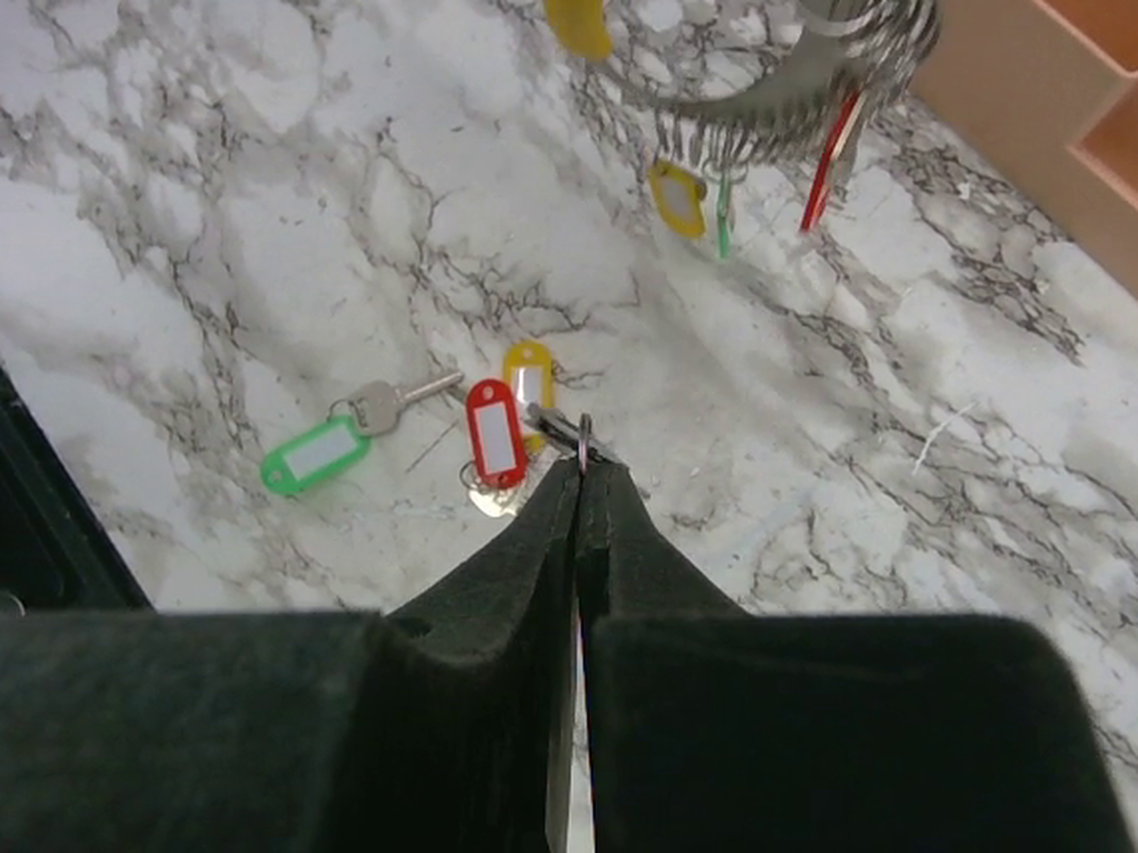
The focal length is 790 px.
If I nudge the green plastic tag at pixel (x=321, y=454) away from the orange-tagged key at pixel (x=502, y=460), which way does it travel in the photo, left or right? Left
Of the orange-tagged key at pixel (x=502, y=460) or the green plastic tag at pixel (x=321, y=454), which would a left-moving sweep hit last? The green plastic tag
